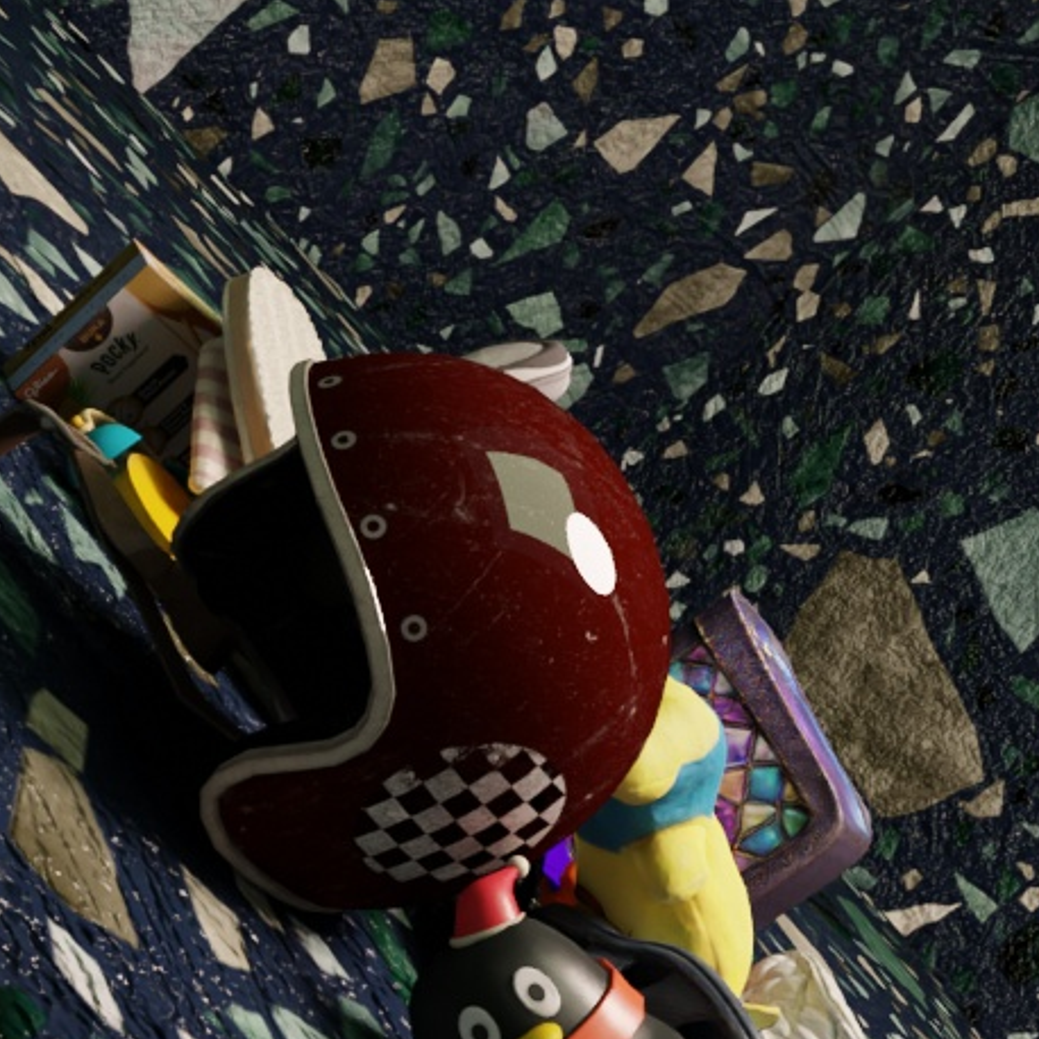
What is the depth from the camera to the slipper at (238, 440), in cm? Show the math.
Edges: (278, 276), (240, 683)
Real size parallel to the image plane ≈ 21.5 cm
Size in pixels = sqrt((278 - 240)^2 + (683 - 276)^2) = 409 px
Focal length ≈ 2080 px
Depth = focal length * real size / size in pixels = 2080 * 21.5 / 409 = 109.3 cm
